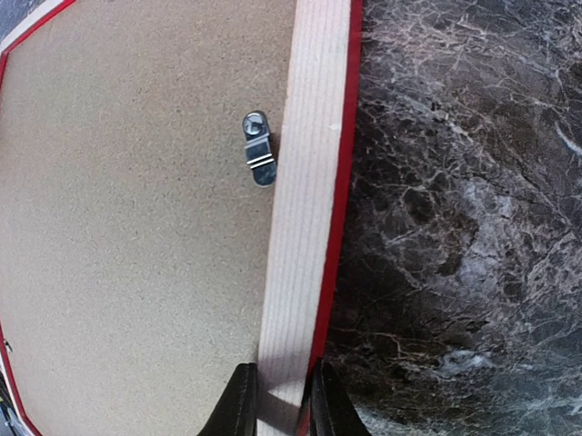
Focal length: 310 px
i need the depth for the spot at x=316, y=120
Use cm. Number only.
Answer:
7.6
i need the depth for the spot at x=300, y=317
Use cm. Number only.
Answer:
8.0
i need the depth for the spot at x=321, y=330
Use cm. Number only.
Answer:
8.5
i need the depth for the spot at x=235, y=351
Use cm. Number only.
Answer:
10.2
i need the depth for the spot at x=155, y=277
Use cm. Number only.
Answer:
11.1
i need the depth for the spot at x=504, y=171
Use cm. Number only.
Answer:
7.6
